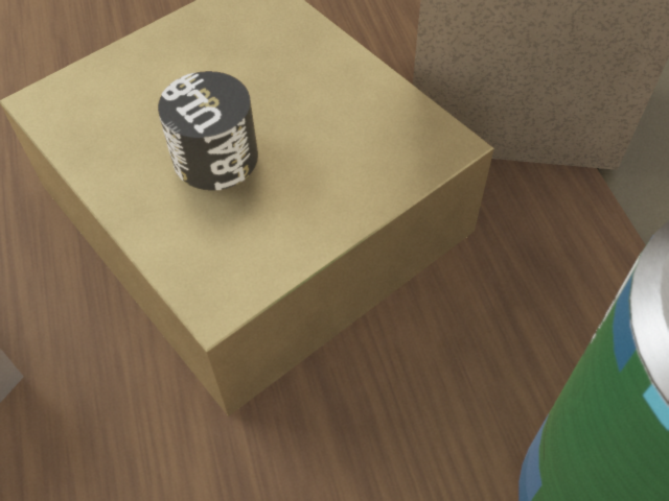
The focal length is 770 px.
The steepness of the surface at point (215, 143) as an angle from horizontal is 90 degrees.
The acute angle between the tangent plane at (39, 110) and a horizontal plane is 0 degrees.
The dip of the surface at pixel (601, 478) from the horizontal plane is 90 degrees.
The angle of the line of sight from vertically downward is 34 degrees.
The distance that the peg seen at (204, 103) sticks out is 2.5 centimeters.
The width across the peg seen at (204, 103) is 2.8 centimeters.
